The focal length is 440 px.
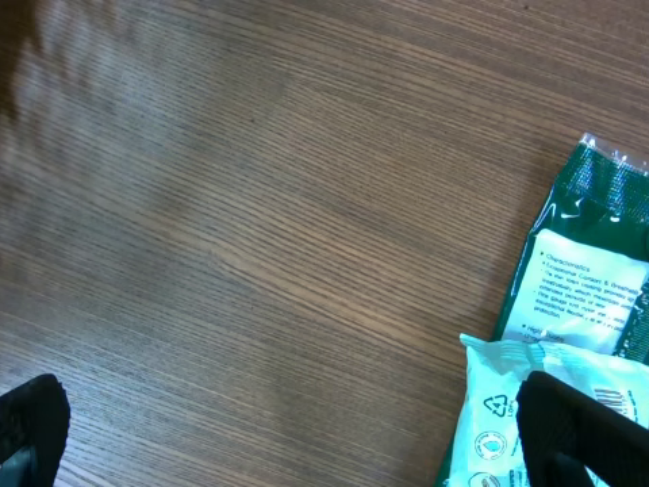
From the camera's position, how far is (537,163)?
21.9 centimetres

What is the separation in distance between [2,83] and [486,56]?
0.792 ft

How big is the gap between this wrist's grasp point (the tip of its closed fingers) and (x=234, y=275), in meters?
0.127

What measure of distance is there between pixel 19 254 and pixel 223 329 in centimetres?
11.1

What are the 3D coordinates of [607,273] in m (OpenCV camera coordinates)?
(0.131, 0.014, 0.210)

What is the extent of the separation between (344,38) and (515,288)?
146 millimetres

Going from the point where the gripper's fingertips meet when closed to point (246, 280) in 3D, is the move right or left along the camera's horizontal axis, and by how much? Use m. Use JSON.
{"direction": "left", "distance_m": 0.031}

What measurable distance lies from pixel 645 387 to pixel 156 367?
224 millimetres

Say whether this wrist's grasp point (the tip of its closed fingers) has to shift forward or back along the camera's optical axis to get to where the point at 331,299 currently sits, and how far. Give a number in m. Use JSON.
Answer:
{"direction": "forward", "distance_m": 0.122}

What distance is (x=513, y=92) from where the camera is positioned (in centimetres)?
21.9

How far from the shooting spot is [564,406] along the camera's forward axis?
83mm

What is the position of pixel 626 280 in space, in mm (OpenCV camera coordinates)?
(139, 17, 210)

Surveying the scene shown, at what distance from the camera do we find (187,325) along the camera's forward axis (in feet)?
0.703

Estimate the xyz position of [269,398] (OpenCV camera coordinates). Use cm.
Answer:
(-2.7, 7.7, 21.6)

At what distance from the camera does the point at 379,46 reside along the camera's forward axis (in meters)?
0.216

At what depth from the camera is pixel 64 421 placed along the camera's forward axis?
87 mm

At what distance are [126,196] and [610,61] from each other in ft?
0.807

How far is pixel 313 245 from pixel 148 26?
13.6cm

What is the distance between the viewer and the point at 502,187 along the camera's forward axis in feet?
0.718

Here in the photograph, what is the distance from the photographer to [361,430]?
0.218 metres

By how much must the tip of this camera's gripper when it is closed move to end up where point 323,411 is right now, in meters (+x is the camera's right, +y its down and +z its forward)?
(0.007, 0.049, 0.122)

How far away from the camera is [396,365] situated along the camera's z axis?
0.218 m
